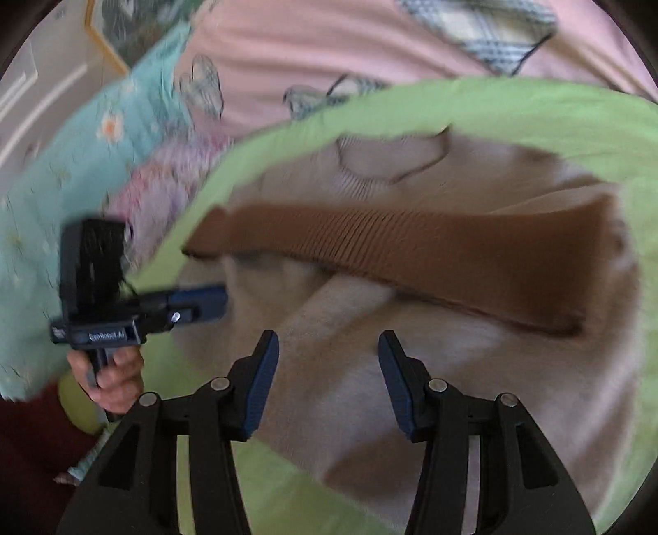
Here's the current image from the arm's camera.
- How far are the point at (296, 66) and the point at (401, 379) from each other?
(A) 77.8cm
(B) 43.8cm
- B
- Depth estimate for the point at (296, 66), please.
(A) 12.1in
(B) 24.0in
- A
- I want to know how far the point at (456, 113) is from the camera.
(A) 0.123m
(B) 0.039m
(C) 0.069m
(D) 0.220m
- D
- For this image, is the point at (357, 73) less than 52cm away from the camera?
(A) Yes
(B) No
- A
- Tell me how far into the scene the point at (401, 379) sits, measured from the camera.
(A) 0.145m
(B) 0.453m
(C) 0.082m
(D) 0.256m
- C
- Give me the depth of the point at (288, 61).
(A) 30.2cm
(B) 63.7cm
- A
